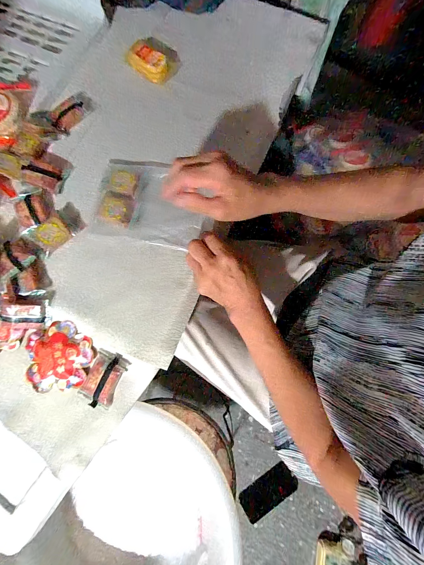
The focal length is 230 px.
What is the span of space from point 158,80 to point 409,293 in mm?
499

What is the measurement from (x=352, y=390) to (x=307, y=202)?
22.7cm

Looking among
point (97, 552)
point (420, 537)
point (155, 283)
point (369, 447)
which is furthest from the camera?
point (97, 552)

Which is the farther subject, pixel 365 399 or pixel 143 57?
pixel 143 57

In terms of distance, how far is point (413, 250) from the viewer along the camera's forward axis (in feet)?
0.87

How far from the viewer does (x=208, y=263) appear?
29.9cm

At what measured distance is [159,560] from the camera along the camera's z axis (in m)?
0.41

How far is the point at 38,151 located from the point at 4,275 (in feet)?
0.69

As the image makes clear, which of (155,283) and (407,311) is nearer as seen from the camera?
(407,311)

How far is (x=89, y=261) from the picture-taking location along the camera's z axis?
353mm

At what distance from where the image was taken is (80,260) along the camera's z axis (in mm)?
353

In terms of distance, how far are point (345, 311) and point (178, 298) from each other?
232mm

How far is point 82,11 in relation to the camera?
16.76 inches

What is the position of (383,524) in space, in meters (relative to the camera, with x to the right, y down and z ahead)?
(0.136, 0.193, 0.187)

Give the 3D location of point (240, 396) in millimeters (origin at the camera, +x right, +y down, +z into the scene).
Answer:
(48, 190, 392)

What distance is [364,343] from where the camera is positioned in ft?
0.92

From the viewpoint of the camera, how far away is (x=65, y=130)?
1.283 ft

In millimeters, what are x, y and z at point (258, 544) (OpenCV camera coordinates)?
(130, 737, 659)

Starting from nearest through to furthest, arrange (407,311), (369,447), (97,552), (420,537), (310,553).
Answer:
1. (420,537)
2. (369,447)
3. (407,311)
4. (97,552)
5. (310,553)

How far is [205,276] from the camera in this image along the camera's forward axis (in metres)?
0.31

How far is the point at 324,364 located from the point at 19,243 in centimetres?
46.3

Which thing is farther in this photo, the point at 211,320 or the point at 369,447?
the point at 211,320

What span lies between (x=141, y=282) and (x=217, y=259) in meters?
0.12
